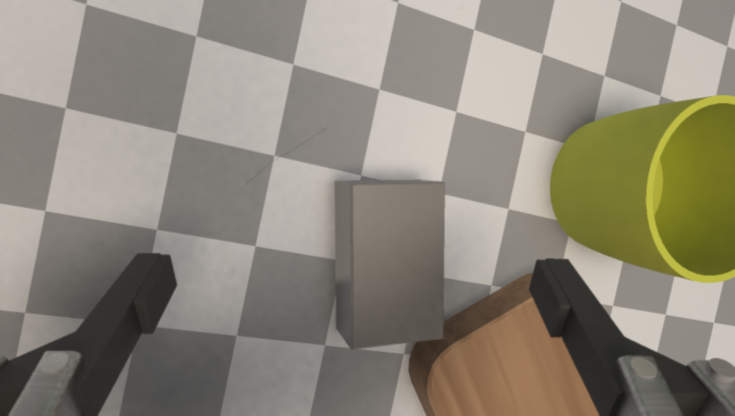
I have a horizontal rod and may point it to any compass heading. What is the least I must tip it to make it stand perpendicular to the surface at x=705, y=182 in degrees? 4
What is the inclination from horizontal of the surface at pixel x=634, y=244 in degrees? 89
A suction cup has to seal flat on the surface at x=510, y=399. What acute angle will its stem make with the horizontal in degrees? 90
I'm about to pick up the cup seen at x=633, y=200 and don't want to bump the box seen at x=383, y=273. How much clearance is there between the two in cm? 5.7
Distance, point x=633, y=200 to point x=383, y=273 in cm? 8.6
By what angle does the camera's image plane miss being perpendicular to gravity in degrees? 18
